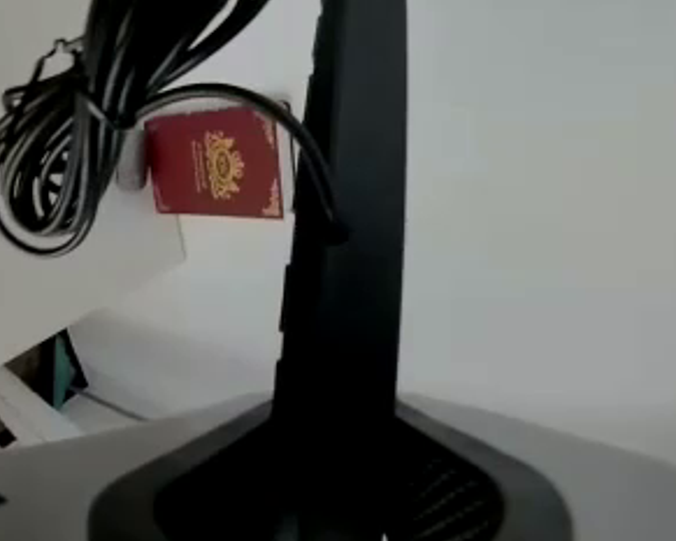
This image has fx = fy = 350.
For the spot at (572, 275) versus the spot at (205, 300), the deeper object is the spot at (205, 300).
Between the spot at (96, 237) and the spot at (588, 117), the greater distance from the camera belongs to the spot at (96, 237).
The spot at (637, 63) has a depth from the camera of 32.7 cm.
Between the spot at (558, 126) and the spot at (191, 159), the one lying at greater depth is the spot at (191, 159).
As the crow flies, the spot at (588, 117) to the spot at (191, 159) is 62.8 cm.
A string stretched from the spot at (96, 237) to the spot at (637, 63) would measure 85.0 cm.
